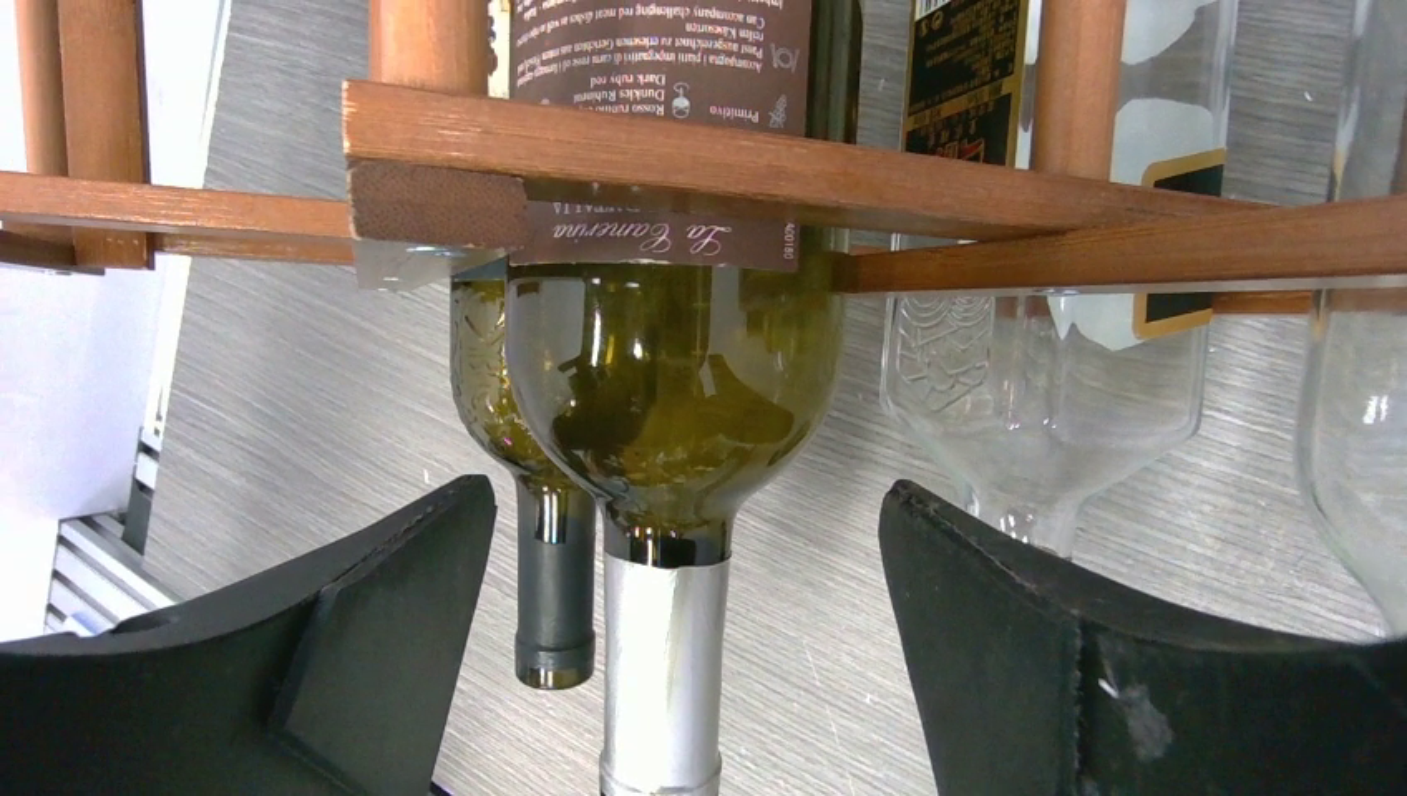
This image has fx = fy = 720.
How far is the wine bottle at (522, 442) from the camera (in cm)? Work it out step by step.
Real size ≈ 14.7 cm
Edges: (485, 277), (576, 683)
Size in pixels = √((576 - 485)² + (683 - 277)²) = 416 px
Depth = focal length · real size / size in pixels = 720 · 14.7 / 416 = 25.4 cm
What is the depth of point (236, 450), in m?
0.45
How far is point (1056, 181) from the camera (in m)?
0.11
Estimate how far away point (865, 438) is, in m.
0.30
